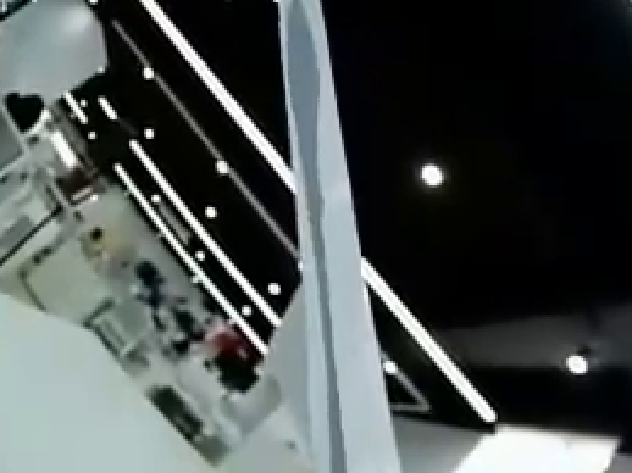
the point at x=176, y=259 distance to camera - 6.09 m
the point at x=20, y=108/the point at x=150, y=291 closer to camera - The point at x=20, y=108
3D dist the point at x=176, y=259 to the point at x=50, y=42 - 3.30 m
